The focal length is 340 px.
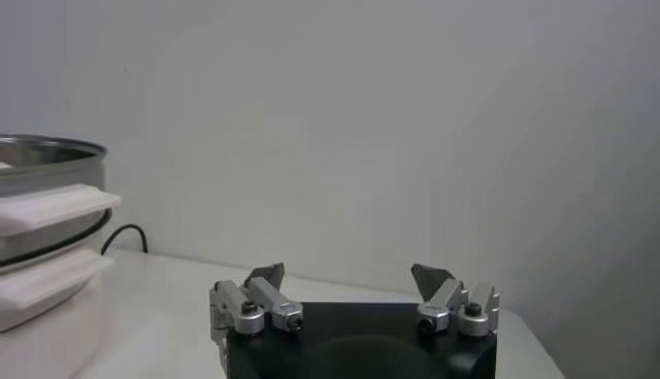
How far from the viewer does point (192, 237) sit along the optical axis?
0.62 meters

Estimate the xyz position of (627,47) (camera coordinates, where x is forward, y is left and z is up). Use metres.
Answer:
(0.444, -0.384, 0.190)

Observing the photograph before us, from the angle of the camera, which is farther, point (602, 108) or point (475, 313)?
point (602, 108)

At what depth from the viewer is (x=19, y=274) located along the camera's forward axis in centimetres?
25.3

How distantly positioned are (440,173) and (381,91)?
6.03 inches

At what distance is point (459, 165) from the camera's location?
510mm

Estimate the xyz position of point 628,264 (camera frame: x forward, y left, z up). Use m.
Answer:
(0.496, -0.431, -0.103)

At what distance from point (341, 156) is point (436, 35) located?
0.22 m

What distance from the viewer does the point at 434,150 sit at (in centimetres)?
51.2

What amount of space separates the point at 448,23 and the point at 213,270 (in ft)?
1.75

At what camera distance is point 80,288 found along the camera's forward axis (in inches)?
12.88

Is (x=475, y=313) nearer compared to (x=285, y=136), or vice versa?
(x=475, y=313)

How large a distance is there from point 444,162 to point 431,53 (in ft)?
0.52

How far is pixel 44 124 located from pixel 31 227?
1.761 ft

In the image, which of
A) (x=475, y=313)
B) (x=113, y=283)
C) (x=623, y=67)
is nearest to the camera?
(x=475, y=313)

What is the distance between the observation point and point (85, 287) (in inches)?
13.19

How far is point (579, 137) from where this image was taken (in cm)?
47.3

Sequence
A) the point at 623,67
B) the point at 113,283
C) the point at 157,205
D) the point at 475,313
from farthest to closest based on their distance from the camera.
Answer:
the point at 157,205, the point at 113,283, the point at 623,67, the point at 475,313

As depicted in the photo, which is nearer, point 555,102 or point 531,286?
point 555,102

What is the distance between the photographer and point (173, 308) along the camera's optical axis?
467mm

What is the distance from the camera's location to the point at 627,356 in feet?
1.73

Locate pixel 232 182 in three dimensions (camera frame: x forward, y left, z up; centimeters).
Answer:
(58.3, 17.3, 1.8)

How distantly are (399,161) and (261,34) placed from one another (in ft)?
0.95
